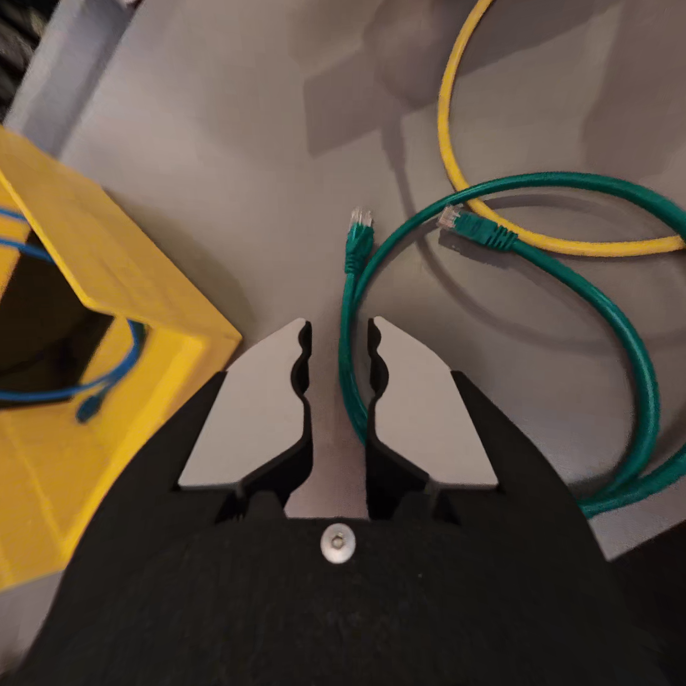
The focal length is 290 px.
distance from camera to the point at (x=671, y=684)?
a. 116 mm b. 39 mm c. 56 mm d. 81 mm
a
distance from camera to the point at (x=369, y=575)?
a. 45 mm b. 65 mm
a
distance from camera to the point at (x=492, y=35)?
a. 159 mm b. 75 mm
a
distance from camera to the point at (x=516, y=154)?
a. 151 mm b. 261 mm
a
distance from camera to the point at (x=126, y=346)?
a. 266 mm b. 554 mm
a
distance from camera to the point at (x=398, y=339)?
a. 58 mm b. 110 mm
b
